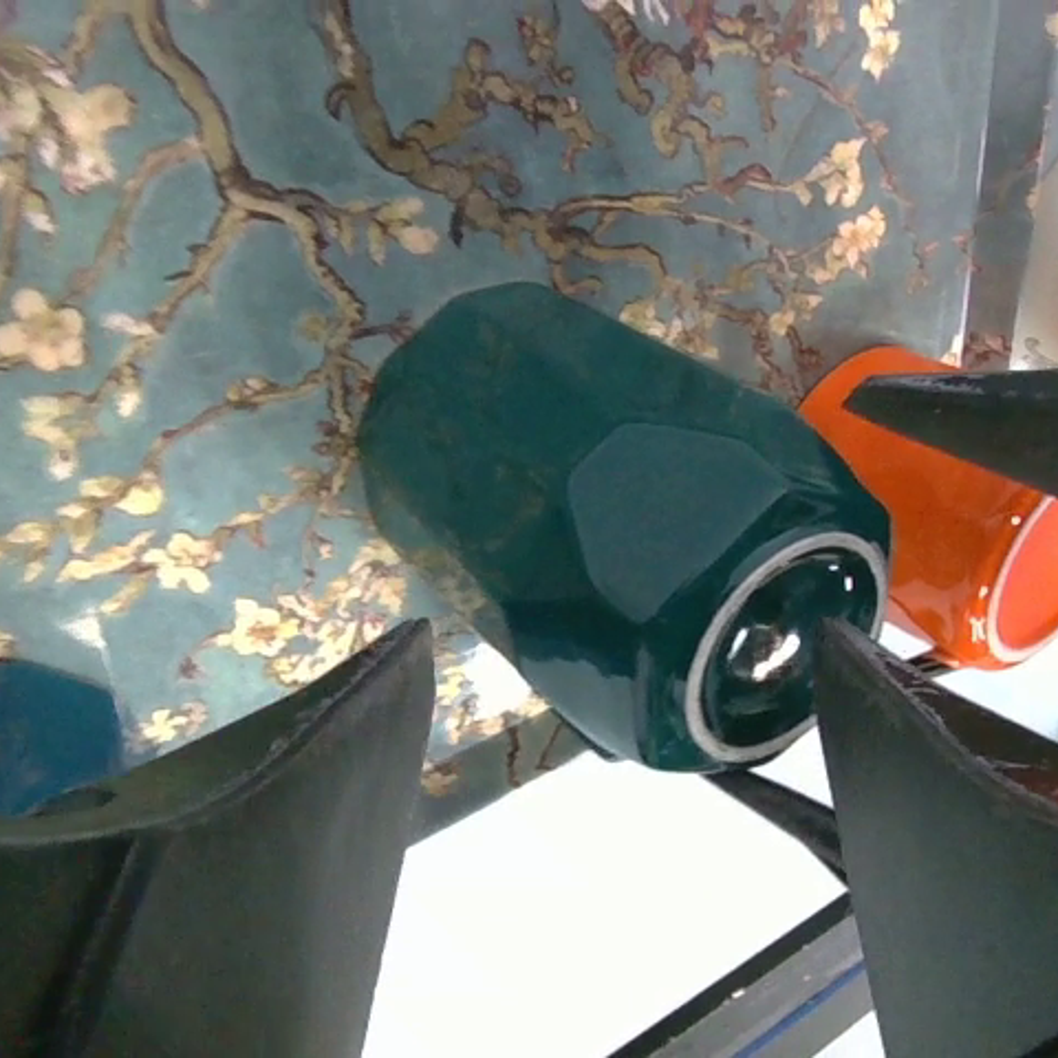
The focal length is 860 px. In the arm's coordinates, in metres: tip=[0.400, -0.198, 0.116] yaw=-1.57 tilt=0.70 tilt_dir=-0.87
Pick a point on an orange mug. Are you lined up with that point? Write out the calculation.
Orange mug: pixel (999, 560)
Spot straight below the gripper: (620, 637)
Offset right in the picture ≈ 0.134 m
Offset up in the picture ≈ -0.031 m (measured parallel to the ground, though from here the point appears above the landing spot)
Picture right, in the arm's axes = (cos(yaw), sin(yaw)) = (cos(-1.57), sin(-1.57)) = (0.001, -1.000)
Picture up, in the arm's axes = (-sin(yaw), cos(yaw)) = (1.000, 0.001)
Move = offset right · picture right + offset up · picture up = 0.134 · (0.001, -1.000) + (-0.031) · (1.000, 0.001) = (-0.031, -0.134) m
Goal = tip + move = (0.400, -0.198) + (-0.031, -0.134) = (0.369, -0.332) m
Distance to move = √((-0.031)² + (-0.134)²) = 0.138 m
Lined up (within 0.02 m)? 0.138 ≥ 0.02, so no
